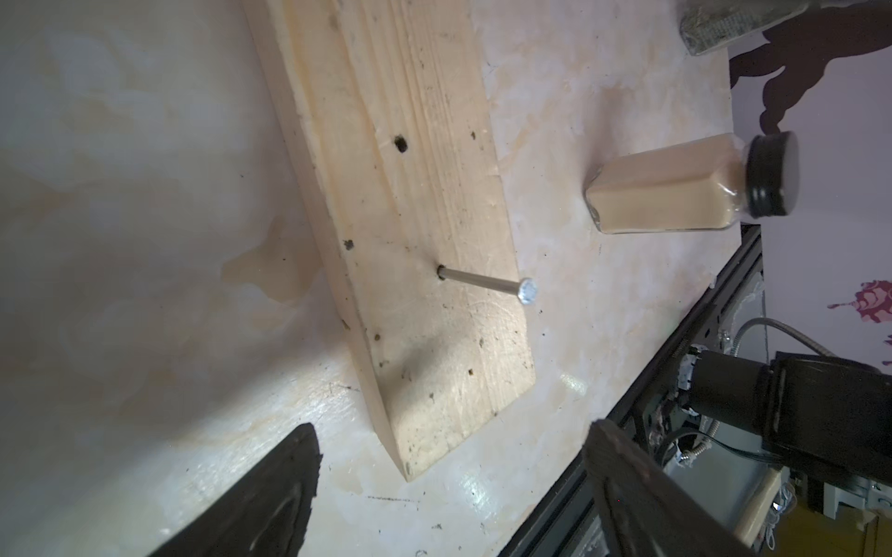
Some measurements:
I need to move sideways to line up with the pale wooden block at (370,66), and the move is 27 millimetres to the left.
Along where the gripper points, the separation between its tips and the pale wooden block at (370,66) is 60 millimetres.
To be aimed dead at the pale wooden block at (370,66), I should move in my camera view up.
